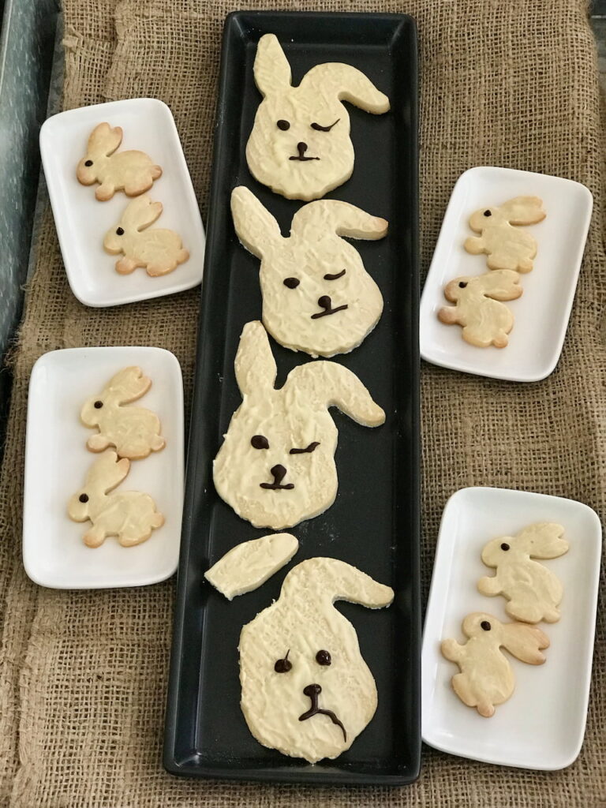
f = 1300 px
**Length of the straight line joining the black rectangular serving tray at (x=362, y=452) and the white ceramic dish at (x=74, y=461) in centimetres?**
Just about 15.0 cm.

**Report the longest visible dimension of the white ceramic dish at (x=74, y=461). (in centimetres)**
Somewhere around 12.4 cm.

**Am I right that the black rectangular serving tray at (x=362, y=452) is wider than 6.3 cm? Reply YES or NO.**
YES.

